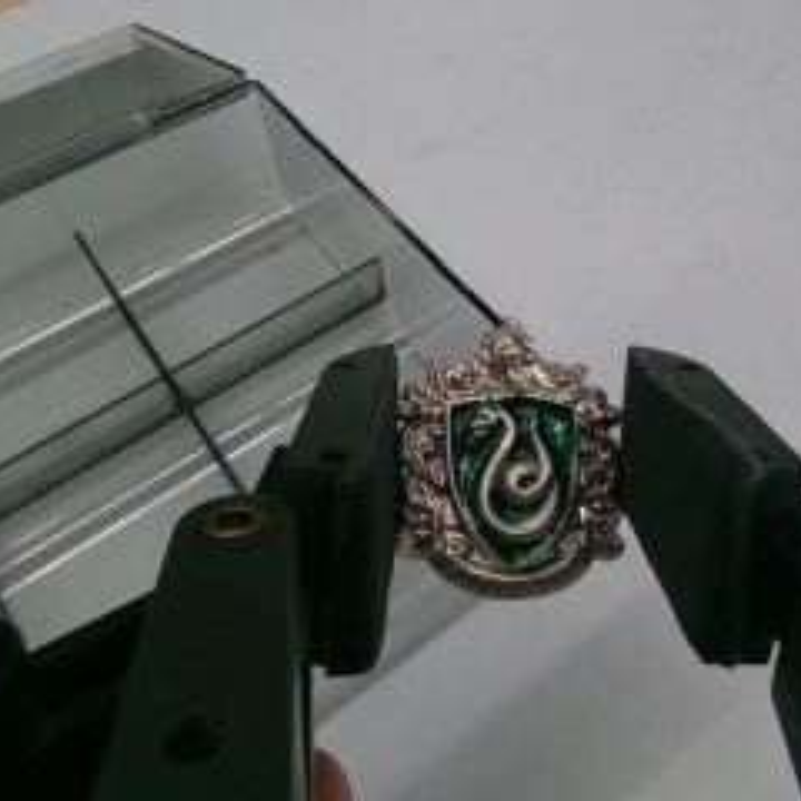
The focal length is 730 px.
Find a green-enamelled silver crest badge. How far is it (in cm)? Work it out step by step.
Pixel: (512, 515)
Endpoints: (510, 322), (510, 595)
Apparent size = 595 - 322 = 273 px
Actual size: about 3.8 cm
Distance = focal length * actual size / apparent size = 730 * 3.8 / 273 = 10.2 cm
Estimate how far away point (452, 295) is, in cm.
16.0
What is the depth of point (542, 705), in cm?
15.3
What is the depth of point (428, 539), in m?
0.095
